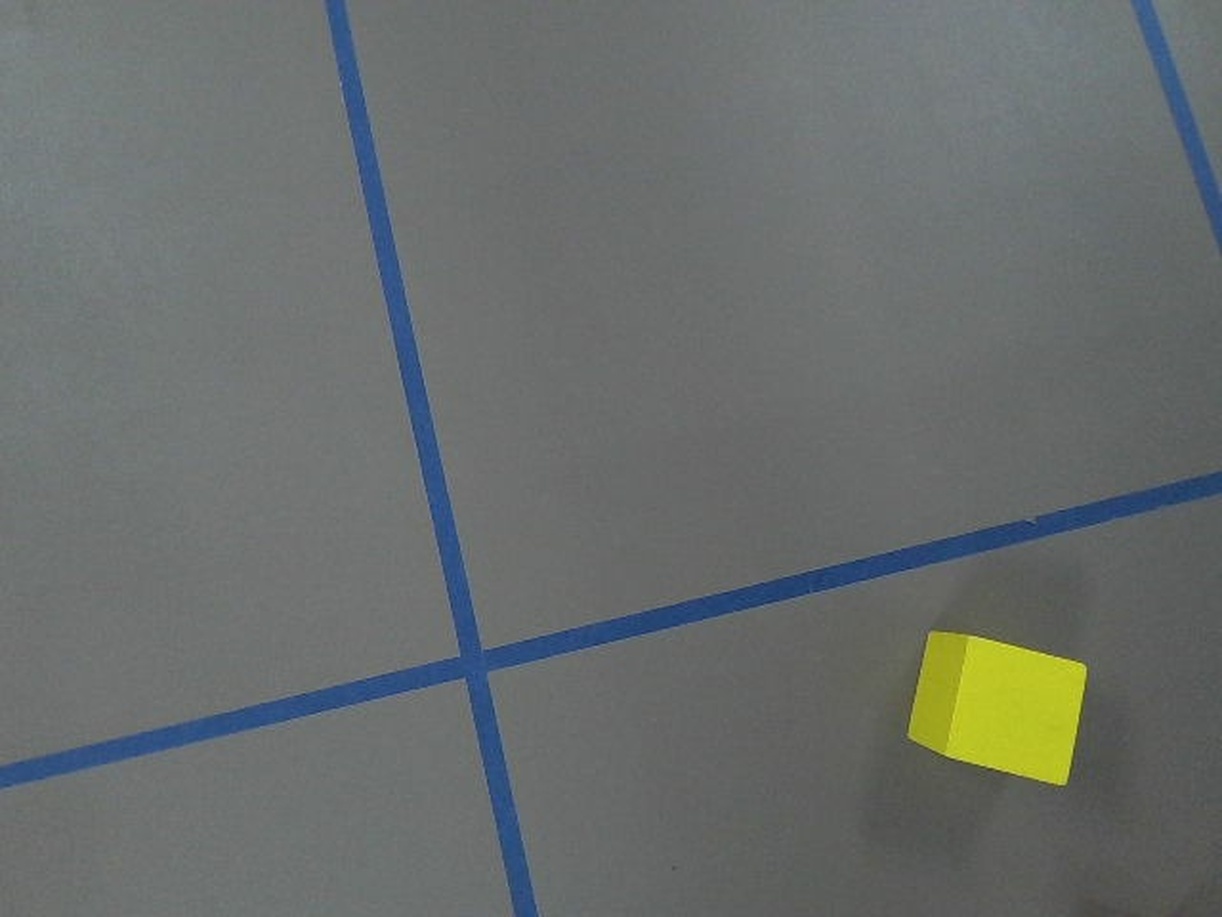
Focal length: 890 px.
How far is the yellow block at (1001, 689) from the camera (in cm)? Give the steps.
Actual span: about 4.9 cm
Endpoints: (983, 764), (1013, 646)
Span in pixels = sqrt((1013 - 983)^2 + (764 - 646)^2) = 122 px
Depth = focal length * actual span / span in pixels = 890 * 4.9 / 122 = 35.7 cm
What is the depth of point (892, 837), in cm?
39.8
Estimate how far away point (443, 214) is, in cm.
43.9
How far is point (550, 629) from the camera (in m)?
0.412
